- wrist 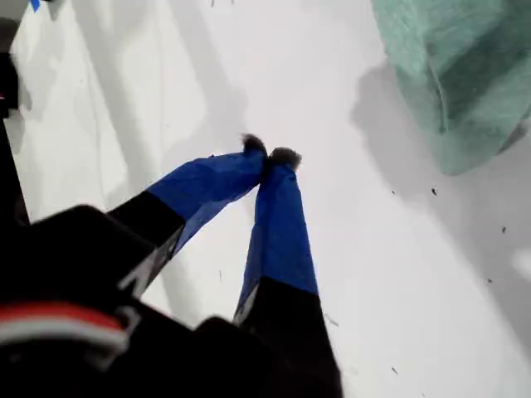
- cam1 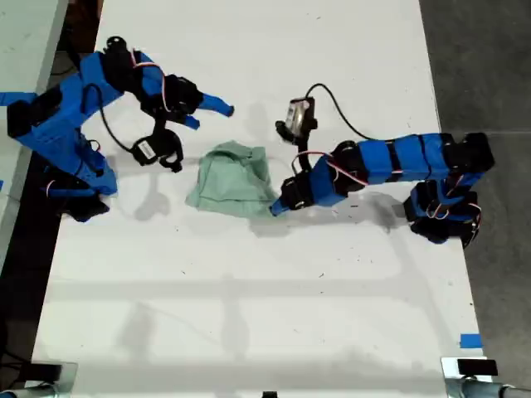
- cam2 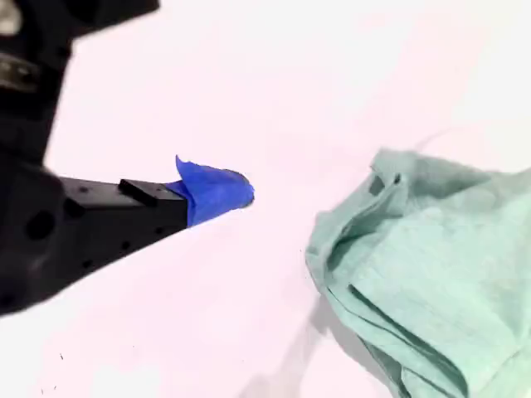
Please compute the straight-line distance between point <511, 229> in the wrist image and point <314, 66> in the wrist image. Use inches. Approximately 5.9 inches.
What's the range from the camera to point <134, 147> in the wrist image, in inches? Estimated at 17.7 inches.
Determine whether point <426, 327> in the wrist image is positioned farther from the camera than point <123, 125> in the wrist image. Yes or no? no
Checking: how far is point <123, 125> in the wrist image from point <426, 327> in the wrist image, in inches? About 14.3 inches.
